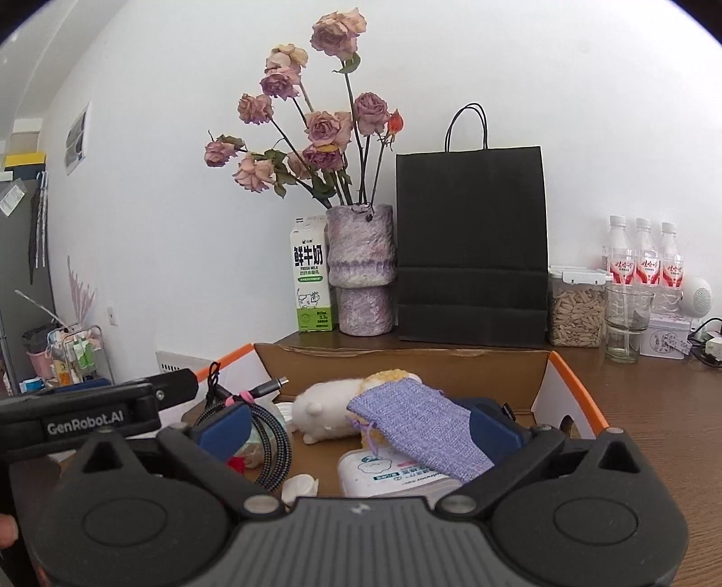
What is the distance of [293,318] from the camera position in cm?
82.2

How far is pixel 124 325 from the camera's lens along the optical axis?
3.942 feet

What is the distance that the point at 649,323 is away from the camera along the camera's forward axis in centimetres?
38.9

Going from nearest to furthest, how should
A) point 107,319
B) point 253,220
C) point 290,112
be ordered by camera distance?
1. point 290,112
2. point 253,220
3. point 107,319

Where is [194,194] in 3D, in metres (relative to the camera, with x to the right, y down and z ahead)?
(-0.503, -0.397, 0.864)

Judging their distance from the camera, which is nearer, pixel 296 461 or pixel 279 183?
pixel 296 461

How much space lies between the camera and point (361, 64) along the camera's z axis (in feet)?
1.922

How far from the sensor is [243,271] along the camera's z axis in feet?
2.800

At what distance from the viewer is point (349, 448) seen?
0.285 meters

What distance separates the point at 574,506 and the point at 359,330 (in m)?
0.587

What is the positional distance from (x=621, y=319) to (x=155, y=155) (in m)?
1.369

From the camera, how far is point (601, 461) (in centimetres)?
6.4

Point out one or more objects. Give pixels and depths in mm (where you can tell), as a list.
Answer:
- box [582, 393]: 203 mm
- glass [628, 323]
- black paper bag [472, 244]: 511 mm
- seed jar [576, 307]: 462 mm
- milk carton [312, 281]: 658 mm
- purple woven pouch [419, 429]: 213 mm

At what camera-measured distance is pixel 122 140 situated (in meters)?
0.966

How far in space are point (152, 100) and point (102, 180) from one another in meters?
0.494

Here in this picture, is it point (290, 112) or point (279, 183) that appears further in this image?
point (290, 112)

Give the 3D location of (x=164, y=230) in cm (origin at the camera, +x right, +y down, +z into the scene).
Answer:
(-66.1, -32.3, 95.3)

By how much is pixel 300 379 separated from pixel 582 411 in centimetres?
28.5
